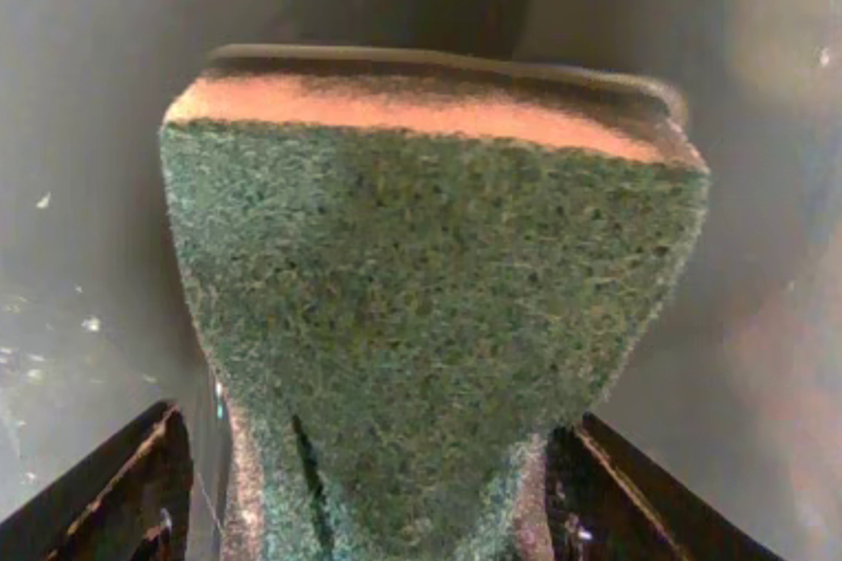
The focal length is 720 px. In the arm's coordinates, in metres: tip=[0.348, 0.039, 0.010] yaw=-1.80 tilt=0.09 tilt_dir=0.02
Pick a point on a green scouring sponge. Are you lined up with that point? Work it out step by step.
Green scouring sponge: at (438, 205)
Going straight down, the gripper lands at: (363, 441)
Gap right in the image ≈ 0.008 m
Gap up in the image ≈ 0.037 m
Image right, in the arm's axes = (cos(yaw), sin(yaw)) = (cos(-1.80), sin(-1.80)) = (-0.227, -0.974)
Image up, in the arm's axes = (-sin(yaw), cos(yaw)) = (0.974, -0.227)
Move = gap right * image right + gap up * image up = 0.008 * (-0.227, -0.974) + 0.037 * (0.974, -0.227) = (0.034, -0.016) m
New position = tip + move = (0.348, 0.039) + (0.034, -0.016) = (0.382, 0.023) m
Distance to move = sqrt(0.034^2 + (-0.016)^2) = 0.038 m
Lined up (within 0.02 m)? 0.038 >= 0.02, so no
